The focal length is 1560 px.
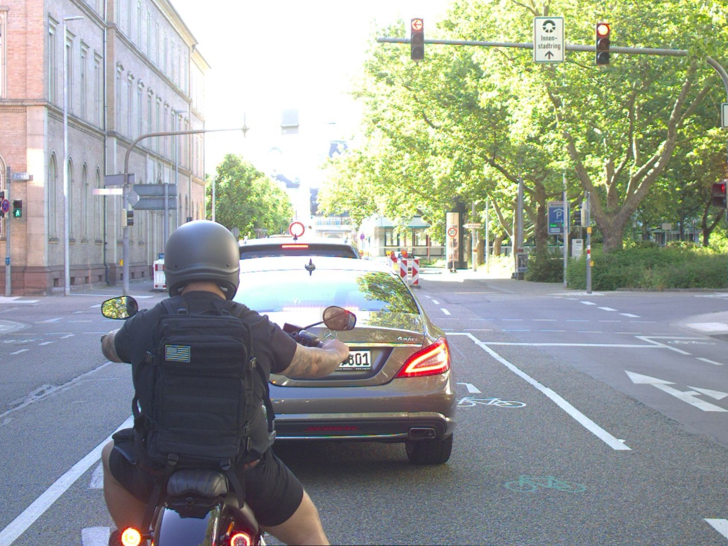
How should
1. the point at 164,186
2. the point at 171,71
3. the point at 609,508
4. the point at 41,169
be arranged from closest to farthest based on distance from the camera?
the point at 609,508, the point at 41,169, the point at 164,186, the point at 171,71

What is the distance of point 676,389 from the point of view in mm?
17194

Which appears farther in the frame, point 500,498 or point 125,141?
point 125,141

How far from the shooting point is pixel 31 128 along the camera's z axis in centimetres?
4821

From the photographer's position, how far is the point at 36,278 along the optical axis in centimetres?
4817

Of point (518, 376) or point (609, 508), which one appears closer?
point (609, 508)

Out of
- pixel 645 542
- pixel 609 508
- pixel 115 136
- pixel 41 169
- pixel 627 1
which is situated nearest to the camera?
pixel 645 542

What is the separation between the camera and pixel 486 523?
8633 millimetres

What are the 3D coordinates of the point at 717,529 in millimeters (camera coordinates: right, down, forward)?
(1937, 1395, 8564)

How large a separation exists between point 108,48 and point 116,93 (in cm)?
254

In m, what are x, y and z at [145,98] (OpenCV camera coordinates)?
(-9.34, -7.41, 66.50)

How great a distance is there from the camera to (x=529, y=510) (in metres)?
9.18

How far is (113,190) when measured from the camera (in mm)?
51921

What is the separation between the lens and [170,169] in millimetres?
73888

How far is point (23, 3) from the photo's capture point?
158ft

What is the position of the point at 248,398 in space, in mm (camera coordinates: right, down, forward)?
(-364, 392, 4898)

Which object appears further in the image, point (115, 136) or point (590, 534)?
point (115, 136)

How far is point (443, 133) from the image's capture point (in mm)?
76671

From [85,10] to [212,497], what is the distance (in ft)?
164

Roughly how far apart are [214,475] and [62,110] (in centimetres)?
4519

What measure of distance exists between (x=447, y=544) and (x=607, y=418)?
6.40 metres

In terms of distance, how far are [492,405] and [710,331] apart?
15.4m

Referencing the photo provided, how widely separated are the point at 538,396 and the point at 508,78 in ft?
150
